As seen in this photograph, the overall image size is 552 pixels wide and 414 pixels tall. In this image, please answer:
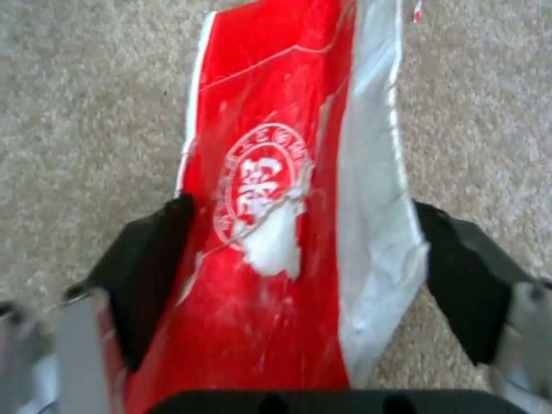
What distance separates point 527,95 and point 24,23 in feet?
0.95

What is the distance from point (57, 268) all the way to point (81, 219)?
17 mm

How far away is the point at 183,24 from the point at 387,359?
16.6 centimetres

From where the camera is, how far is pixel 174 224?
4.11 inches

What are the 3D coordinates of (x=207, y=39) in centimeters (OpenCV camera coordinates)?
(-3.6, -6.5, 14.3)

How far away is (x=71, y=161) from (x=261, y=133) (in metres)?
0.09

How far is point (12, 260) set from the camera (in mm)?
112

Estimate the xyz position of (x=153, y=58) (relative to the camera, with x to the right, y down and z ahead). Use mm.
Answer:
(-66, -60, 149)

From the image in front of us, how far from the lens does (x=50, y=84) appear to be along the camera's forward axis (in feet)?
0.45

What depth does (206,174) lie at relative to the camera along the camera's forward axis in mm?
123

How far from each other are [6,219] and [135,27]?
0.09 meters

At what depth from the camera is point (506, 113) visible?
16.8 centimetres

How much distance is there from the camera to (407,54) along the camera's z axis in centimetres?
17.3

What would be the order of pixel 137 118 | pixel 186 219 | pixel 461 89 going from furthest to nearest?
pixel 461 89, pixel 137 118, pixel 186 219

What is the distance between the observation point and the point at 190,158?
0.13 meters

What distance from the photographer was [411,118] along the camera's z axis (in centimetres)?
15.9

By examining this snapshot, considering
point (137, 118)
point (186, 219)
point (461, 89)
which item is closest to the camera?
point (186, 219)

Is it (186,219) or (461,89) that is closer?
(186,219)

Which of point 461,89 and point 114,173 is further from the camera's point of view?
point 461,89

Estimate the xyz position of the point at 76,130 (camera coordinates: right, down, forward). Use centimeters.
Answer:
(-9.5, -2.8, 13.2)

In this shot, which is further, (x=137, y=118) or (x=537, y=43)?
(x=537, y=43)

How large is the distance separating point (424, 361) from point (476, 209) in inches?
2.71

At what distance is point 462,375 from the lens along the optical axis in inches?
4.73
